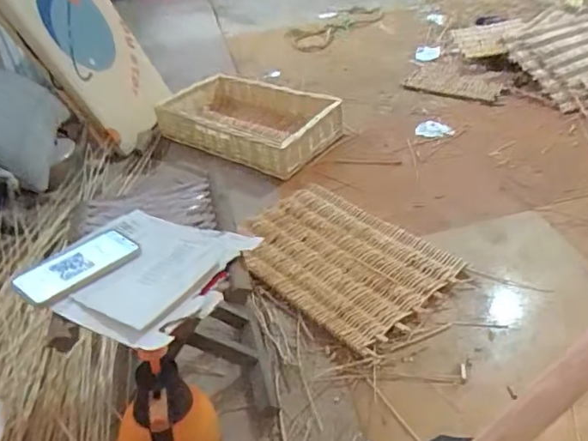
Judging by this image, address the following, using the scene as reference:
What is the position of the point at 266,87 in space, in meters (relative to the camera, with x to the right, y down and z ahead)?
(-0.084, -0.414, 1.592)

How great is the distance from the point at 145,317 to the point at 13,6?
1.011m

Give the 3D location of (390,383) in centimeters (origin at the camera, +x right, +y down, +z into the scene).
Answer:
(16.9, 28.5, 87.7)

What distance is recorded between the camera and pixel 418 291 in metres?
1.007

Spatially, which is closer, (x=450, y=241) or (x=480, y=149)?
(x=450, y=241)

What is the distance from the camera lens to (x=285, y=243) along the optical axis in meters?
1.156

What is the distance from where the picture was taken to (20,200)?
3.869 ft

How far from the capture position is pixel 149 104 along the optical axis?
5.122 ft

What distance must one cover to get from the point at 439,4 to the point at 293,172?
4.302 feet

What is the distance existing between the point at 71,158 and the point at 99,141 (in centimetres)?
12.7

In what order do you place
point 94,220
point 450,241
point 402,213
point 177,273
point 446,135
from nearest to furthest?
1. point 177,273
2. point 94,220
3. point 450,241
4. point 402,213
5. point 446,135

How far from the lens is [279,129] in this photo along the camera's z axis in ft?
5.315

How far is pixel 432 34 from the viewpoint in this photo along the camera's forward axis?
1.999 m

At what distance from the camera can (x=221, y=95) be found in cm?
170.1

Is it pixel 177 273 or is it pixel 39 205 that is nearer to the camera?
pixel 177 273

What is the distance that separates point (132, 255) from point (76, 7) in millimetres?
951

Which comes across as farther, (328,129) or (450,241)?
(328,129)

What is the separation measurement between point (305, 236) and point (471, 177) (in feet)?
1.526

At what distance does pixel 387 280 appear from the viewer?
1028 mm

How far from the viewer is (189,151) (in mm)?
1530

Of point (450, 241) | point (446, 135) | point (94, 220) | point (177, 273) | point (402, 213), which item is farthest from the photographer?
point (446, 135)

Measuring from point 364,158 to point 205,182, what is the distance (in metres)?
0.671

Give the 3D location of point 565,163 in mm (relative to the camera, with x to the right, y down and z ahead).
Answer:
(728, -153, 1306)
